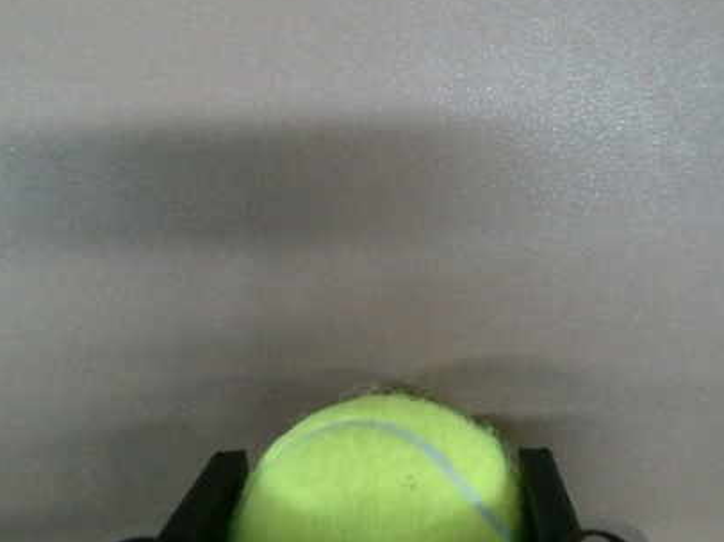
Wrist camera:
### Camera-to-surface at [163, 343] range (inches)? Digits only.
6.9

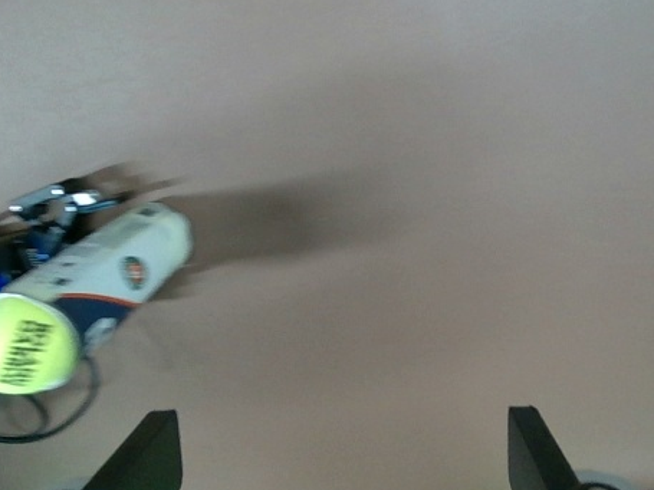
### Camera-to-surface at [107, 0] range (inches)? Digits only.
19.9

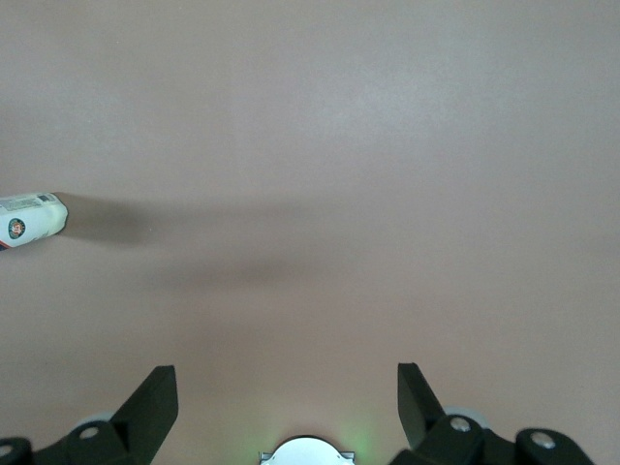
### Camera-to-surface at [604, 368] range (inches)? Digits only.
26.4

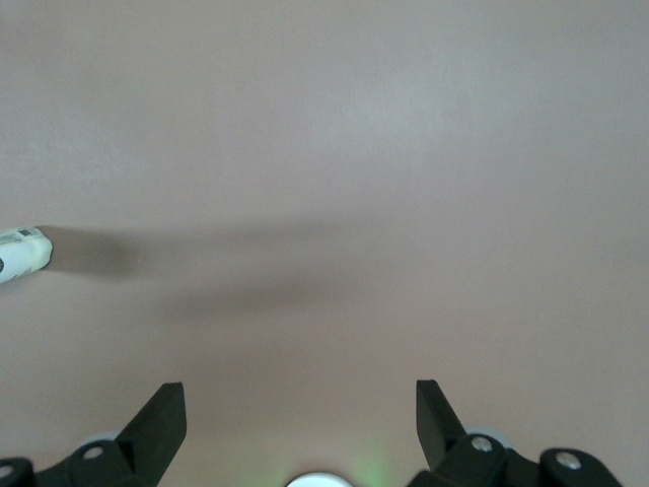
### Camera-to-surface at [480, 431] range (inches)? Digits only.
26.6

